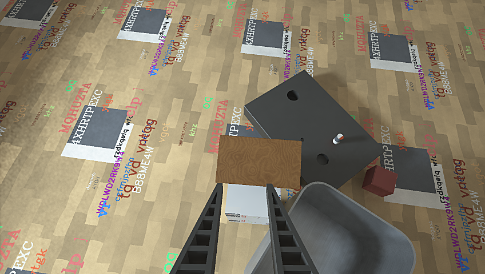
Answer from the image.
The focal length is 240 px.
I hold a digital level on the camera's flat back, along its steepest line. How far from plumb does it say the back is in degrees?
66
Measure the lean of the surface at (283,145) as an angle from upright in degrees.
77
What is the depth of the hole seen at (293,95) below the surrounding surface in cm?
2
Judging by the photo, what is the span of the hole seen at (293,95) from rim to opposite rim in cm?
2
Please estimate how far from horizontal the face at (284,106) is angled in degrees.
0
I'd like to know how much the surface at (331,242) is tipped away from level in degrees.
0
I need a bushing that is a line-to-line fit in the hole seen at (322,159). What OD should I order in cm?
2
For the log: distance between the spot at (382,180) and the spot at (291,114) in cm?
17
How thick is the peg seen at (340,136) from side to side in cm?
1
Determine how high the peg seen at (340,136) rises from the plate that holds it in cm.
2
